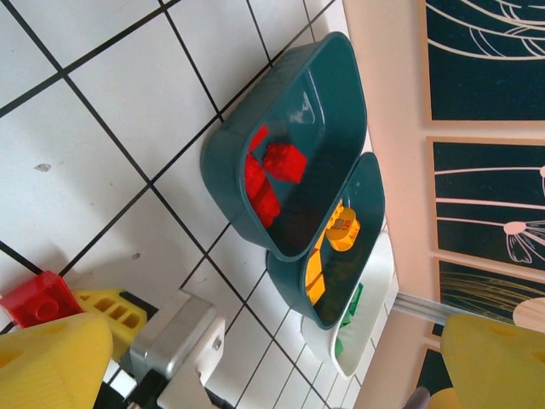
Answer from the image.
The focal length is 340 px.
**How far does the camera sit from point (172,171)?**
297 mm

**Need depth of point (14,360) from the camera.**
67 mm

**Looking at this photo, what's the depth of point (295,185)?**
440 mm

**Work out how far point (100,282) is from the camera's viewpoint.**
258 mm

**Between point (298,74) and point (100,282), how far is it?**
246 mm

